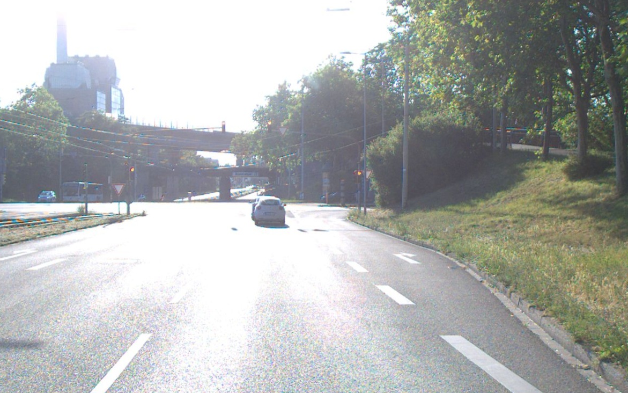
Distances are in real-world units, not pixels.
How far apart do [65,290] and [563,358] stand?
8.61 metres

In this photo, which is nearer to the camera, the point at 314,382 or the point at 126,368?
the point at 314,382

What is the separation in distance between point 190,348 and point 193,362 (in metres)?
0.75

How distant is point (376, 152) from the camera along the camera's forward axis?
6517 centimetres

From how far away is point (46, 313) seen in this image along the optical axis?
11331 mm

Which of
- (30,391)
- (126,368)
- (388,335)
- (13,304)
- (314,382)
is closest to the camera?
(30,391)

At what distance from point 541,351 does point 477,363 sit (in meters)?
1.01

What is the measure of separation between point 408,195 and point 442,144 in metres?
4.28

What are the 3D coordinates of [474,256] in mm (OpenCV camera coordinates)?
(3935, 1396, 21299)

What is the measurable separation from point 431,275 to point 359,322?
7.25 metres

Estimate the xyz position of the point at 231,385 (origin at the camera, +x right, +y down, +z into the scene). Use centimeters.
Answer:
(-68, 149, 715)

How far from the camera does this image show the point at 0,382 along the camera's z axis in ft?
23.3

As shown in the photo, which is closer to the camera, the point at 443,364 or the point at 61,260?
the point at 443,364

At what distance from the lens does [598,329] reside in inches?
328

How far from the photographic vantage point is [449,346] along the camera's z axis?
357 inches

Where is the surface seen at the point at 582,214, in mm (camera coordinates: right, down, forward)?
(9571, 602, 30956)

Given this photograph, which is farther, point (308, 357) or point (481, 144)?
point (481, 144)

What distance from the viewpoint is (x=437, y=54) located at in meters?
39.8

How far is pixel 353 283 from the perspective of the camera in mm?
15699

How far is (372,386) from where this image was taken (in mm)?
7036

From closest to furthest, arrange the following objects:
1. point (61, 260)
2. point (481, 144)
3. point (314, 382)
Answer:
point (314, 382) → point (61, 260) → point (481, 144)

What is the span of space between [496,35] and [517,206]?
14159 millimetres

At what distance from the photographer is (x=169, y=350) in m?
8.62
